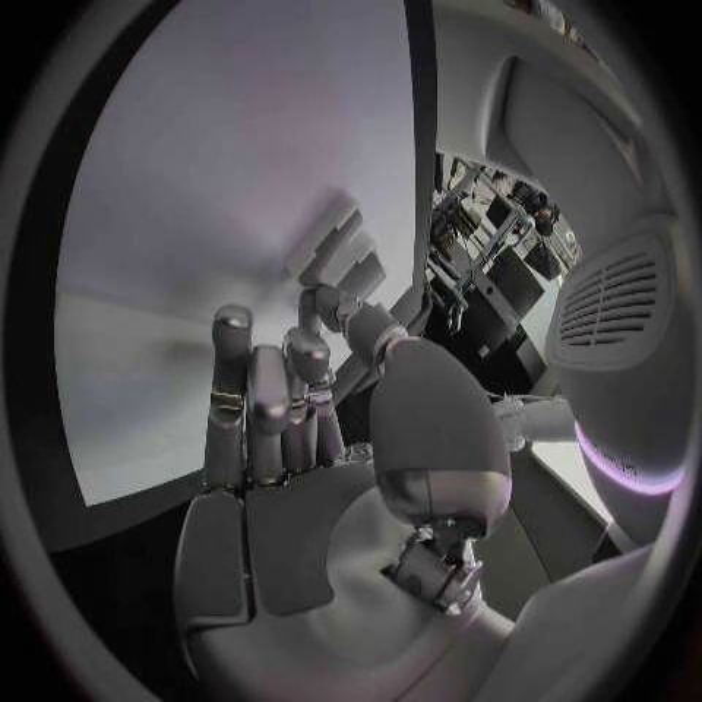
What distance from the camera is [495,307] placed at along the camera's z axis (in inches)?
38.03

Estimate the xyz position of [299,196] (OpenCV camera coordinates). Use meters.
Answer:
(-0.025, -0.066, 0.092)

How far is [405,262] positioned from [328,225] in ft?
0.579

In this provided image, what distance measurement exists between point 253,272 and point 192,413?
12.0 centimetres

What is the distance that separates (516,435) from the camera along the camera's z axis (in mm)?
393

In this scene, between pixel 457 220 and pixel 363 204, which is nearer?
pixel 363 204

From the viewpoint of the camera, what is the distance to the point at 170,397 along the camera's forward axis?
4.28 inches

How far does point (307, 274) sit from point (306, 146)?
6.4 centimetres

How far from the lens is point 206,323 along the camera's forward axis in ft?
0.336

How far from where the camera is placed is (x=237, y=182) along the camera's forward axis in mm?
66

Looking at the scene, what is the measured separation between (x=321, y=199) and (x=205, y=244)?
0.219ft

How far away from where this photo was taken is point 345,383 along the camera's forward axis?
60.6 cm

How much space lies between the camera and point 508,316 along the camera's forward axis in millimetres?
928

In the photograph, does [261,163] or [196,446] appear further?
[196,446]

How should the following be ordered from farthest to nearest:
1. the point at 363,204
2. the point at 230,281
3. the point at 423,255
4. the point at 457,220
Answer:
the point at 457,220 → the point at 423,255 → the point at 363,204 → the point at 230,281

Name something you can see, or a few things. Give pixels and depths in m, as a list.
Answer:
- white board (204, 192): 0.058 m

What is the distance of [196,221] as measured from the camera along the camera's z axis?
0.063m

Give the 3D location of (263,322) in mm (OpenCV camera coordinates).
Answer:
(-62, -17, 142)
